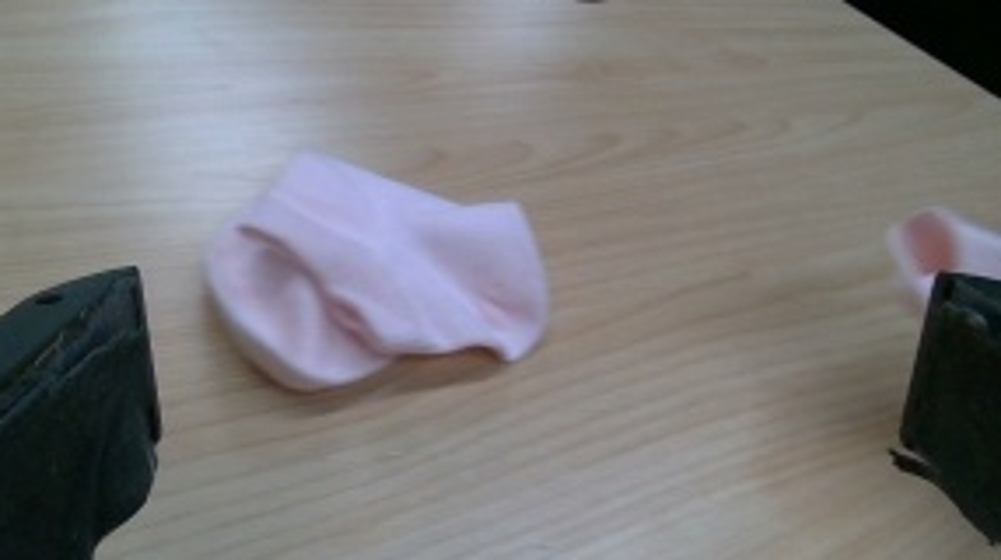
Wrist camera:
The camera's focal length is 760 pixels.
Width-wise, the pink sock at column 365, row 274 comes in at ninety-nine millimetres.
